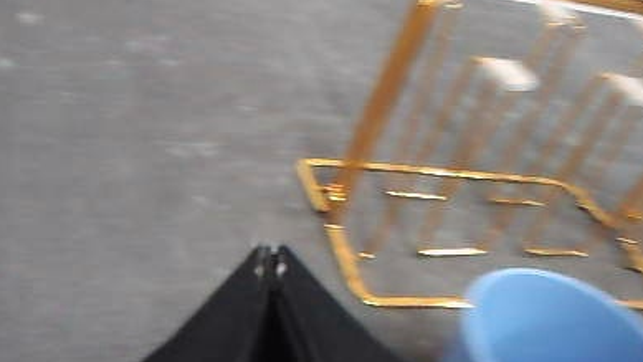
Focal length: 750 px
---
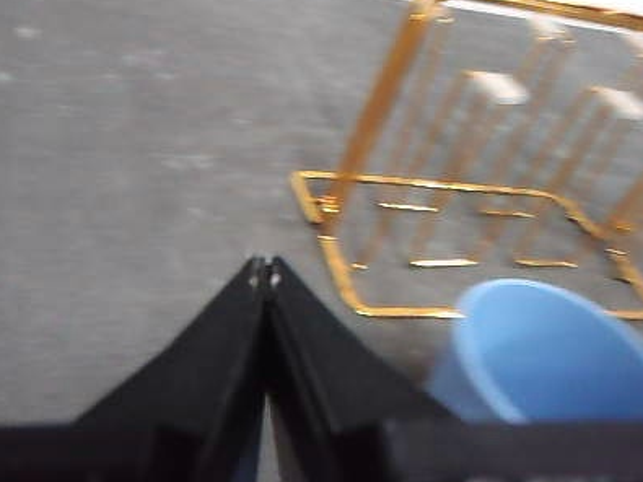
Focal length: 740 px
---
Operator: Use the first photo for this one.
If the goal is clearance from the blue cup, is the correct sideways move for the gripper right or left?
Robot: left
